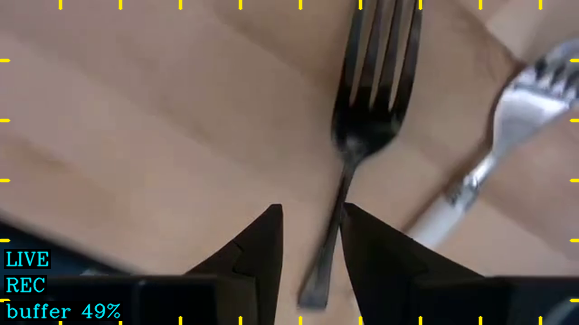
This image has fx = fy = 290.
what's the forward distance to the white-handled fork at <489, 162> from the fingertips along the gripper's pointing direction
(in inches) 0.5
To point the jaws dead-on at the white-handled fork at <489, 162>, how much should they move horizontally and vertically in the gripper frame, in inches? 2.8 right, then 0.6 up
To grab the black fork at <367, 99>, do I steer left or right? right
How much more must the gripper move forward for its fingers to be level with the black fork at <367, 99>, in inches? 0.3
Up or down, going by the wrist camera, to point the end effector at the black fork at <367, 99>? up
